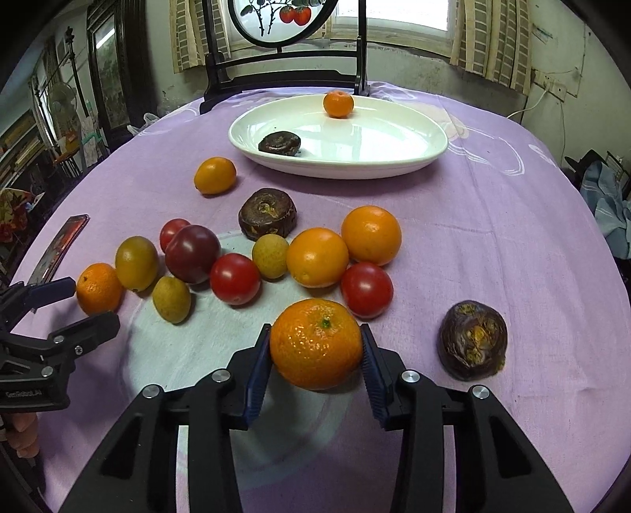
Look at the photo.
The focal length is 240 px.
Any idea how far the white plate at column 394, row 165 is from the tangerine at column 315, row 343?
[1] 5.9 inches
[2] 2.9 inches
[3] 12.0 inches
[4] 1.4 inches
[1] 5.9 inches
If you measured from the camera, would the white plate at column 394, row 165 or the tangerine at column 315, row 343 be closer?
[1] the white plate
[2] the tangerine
[2] the tangerine
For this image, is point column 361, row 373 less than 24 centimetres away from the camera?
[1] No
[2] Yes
[2] Yes
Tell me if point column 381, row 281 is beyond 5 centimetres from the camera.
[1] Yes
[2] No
[1] Yes
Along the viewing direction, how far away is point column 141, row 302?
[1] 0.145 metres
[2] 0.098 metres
[1] 0.145 metres
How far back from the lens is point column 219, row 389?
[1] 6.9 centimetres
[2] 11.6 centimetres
[1] 6.9 centimetres
